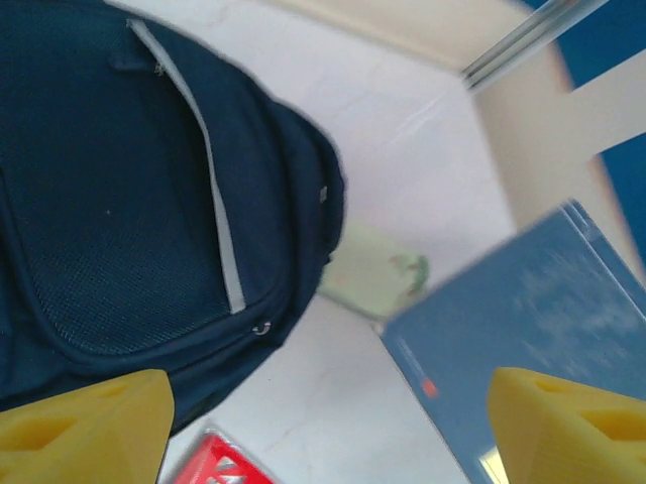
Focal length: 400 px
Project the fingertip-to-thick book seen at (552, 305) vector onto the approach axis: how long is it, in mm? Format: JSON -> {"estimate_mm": 97}
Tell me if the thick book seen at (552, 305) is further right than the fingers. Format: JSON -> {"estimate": true}
